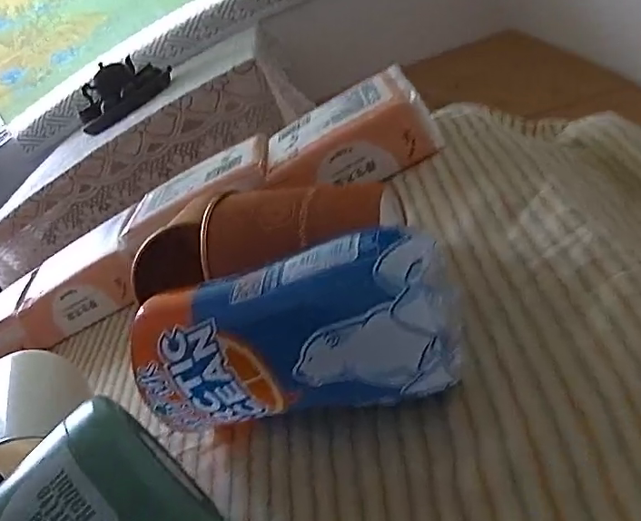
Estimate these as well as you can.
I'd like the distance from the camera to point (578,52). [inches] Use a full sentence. In this image, the depth of point (578,52) is roughly 49.8 in.
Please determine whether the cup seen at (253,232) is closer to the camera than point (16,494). No.
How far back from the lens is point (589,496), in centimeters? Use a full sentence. The distance between the lens and point (589,496) is 14.5 cm.
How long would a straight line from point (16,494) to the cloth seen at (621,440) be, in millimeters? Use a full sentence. Measured in 3D, the distance from point (16,494) to the cloth seen at (621,440) is 197 mm.
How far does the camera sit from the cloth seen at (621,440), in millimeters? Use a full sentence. Looking through the camera, the cloth seen at (621,440) is about 154 mm away.
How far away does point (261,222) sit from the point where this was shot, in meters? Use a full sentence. The depth of point (261,222) is 0.260 m.
